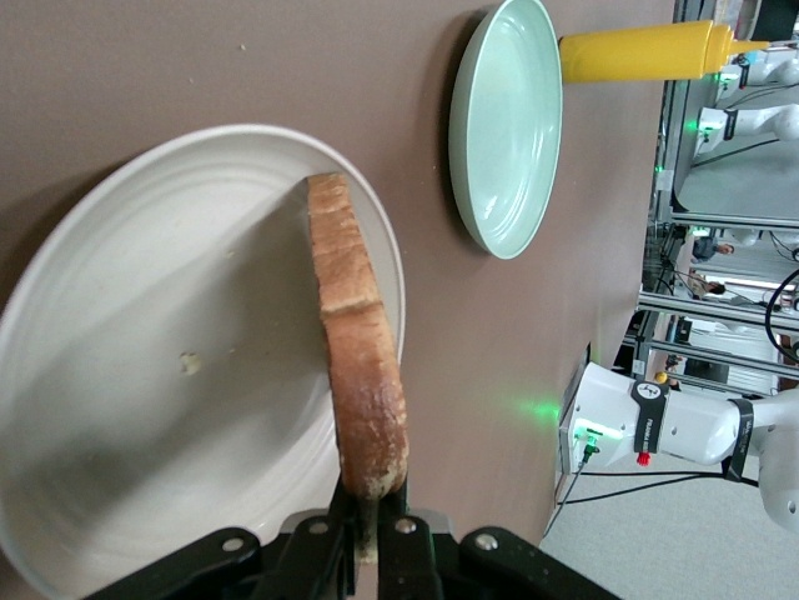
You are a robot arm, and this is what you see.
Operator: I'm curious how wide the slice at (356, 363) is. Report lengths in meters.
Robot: 0.016m
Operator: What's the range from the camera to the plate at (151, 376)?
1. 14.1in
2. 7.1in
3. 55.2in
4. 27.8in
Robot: 2
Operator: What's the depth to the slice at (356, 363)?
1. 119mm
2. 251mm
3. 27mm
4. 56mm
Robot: 1
